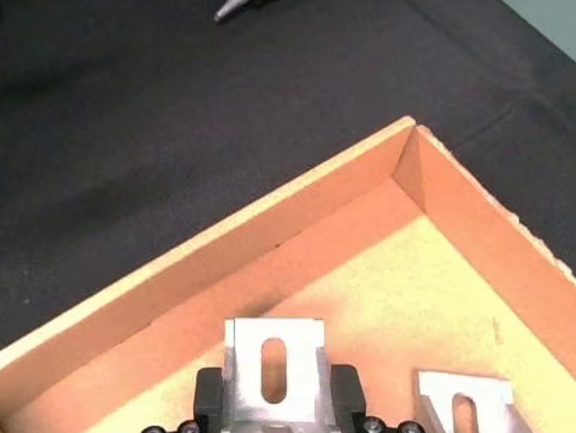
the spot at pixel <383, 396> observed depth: 21.7 cm
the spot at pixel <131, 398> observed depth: 20.5 cm
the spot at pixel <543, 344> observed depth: 23.3 cm
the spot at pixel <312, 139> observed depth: 26.9 cm
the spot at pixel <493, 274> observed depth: 23.8 cm
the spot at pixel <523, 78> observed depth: 29.6 cm
